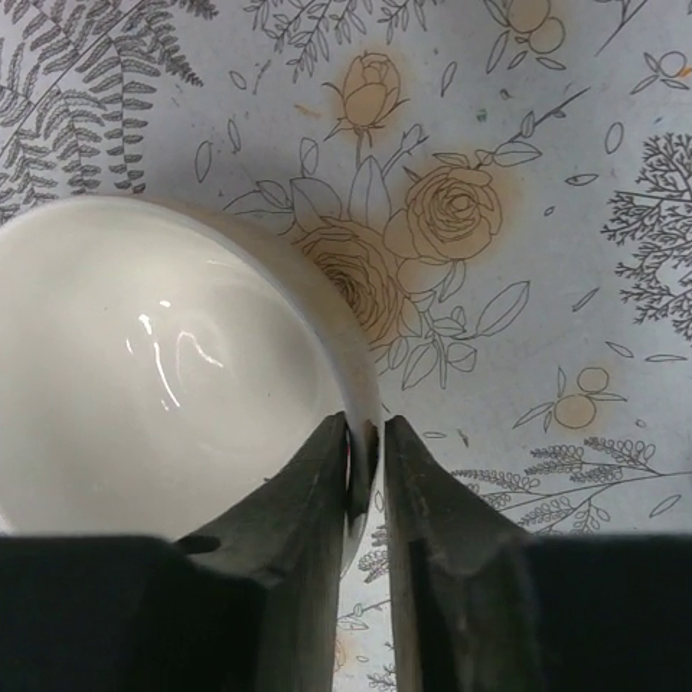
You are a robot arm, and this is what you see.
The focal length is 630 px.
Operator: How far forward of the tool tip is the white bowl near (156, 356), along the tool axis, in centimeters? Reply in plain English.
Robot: Looking down the gripper's axis, the fingertips are behind the white bowl near (156, 356) by 4.3 cm.
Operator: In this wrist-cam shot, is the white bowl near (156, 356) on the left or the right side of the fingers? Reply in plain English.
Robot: Aligning the TCP with the white bowl near (156, 356) requires a shift to the left.
